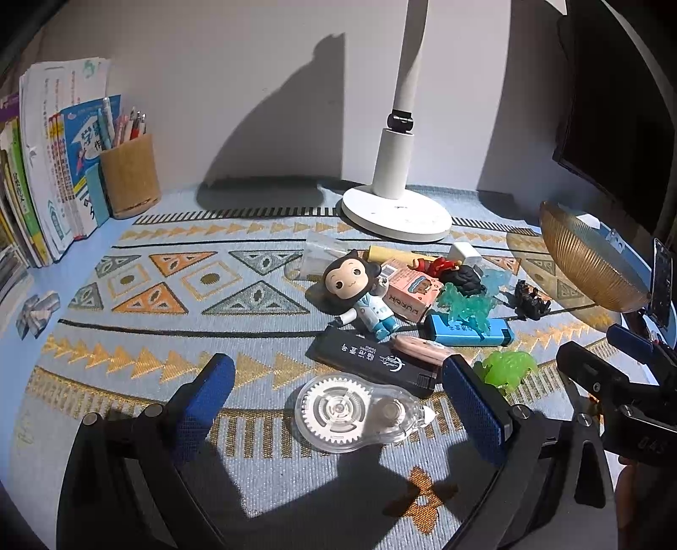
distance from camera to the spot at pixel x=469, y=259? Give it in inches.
9.6 in
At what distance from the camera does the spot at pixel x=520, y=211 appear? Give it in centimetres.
45.3 cm
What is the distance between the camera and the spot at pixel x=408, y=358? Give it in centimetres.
15.9 cm
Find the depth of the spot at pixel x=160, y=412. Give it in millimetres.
63 mm
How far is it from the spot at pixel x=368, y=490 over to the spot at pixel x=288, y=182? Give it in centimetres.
41.4 cm
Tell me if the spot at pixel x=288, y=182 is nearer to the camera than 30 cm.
No
